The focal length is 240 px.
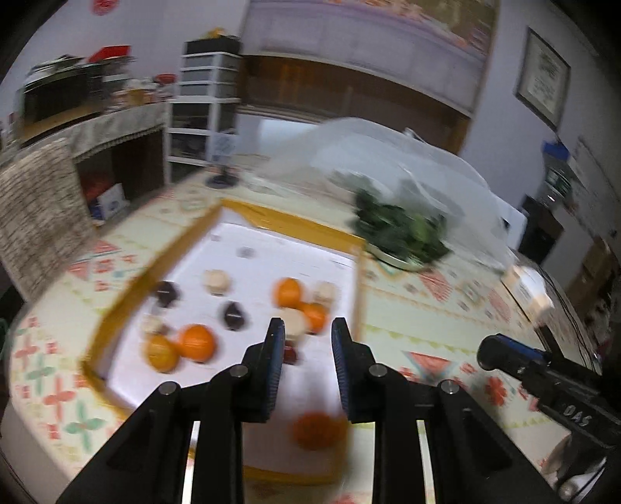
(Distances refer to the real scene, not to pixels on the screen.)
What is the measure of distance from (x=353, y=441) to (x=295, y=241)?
290mm

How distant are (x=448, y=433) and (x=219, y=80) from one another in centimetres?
158.9

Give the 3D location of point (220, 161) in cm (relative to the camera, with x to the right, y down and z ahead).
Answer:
(-18.8, -21.8, 45.4)

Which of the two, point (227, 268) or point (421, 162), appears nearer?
point (227, 268)

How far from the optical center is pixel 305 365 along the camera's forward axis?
8.77 inches

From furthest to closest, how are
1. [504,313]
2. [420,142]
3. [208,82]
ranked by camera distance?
[208,82]
[420,142]
[504,313]

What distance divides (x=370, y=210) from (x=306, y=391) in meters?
0.32

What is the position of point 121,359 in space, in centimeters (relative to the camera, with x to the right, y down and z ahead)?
(-18.5, 9.6, 16.7)

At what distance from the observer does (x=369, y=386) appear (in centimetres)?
7.3

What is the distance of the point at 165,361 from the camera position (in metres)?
0.17

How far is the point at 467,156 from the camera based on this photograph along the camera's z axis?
118.9 cm

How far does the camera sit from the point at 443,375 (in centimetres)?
24.1

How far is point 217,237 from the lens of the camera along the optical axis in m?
0.34

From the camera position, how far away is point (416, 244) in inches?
15.41

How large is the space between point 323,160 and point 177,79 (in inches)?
52.18

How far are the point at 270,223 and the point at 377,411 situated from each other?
333 millimetres

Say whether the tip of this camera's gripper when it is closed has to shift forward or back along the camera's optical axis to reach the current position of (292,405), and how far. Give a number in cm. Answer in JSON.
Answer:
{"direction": "forward", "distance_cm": 5.6}

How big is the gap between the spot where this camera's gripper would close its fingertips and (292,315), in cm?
10.2

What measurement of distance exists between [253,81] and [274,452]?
74.23 inches

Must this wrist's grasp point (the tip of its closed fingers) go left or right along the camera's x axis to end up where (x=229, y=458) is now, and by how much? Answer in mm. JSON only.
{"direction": "left", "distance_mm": 19}

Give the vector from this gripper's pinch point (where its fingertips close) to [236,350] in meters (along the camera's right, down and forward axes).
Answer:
(-0.071, 0.052, 0.087)

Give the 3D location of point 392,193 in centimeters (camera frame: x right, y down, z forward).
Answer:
(22.0, -18.1, 57.6)

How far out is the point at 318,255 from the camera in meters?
0.36

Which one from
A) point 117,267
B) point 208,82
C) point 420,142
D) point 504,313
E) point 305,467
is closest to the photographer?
point 305,467

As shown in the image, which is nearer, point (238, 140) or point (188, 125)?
point (238, 140)

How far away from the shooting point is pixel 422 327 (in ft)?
0.98

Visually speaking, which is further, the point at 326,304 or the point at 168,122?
the point at 168,122
